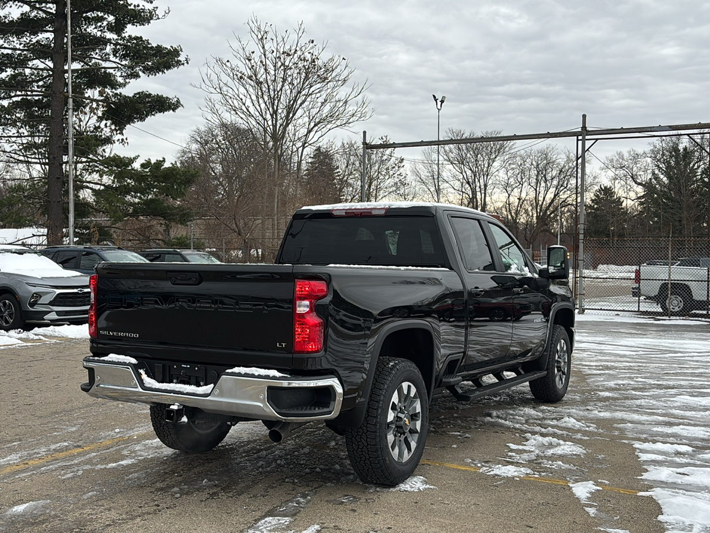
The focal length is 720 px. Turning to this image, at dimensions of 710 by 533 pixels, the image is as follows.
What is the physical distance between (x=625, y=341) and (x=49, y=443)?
11524 millimetres

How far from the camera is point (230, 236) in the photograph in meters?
41.8

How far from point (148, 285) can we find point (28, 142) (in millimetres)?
28361

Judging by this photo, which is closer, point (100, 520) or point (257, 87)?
point (100, 520)

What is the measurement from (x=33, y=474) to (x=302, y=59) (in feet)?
108

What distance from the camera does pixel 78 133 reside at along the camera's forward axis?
3072 centimetres

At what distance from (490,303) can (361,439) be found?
6.93 ft

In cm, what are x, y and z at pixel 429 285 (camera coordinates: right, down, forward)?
(54, 14, 532)

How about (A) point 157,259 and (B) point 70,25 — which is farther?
(B) point 70,25

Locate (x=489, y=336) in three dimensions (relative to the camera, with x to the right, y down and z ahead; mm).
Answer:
(1158, 604, 6263)

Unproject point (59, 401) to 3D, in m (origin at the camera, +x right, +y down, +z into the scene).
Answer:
(-3.22, 1.47, 7.81)

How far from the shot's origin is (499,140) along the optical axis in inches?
852

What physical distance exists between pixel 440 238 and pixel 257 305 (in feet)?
6.99

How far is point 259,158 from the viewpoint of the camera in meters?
38.4

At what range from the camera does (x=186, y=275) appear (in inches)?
181

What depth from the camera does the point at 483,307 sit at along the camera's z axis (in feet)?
20.1

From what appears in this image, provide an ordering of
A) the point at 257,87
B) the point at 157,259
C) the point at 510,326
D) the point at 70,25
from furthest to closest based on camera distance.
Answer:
the point at 257,87
the point at 70,25
the point at 157,259
the point at 510,326

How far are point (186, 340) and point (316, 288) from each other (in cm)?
98

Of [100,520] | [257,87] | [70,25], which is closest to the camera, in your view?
[100,520]

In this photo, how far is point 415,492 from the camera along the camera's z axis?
4807mm

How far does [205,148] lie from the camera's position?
4243cm

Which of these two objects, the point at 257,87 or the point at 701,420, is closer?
the point at 701,420

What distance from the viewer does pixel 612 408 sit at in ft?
25.2
